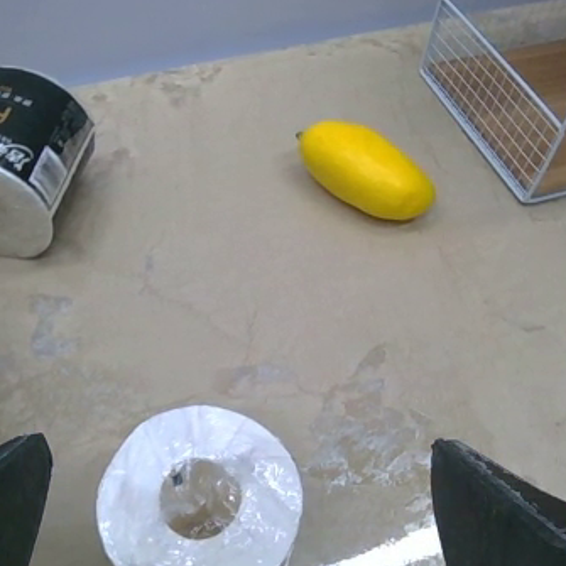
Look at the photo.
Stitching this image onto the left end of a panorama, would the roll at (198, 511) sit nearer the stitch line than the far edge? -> No.
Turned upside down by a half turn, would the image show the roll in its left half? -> No.
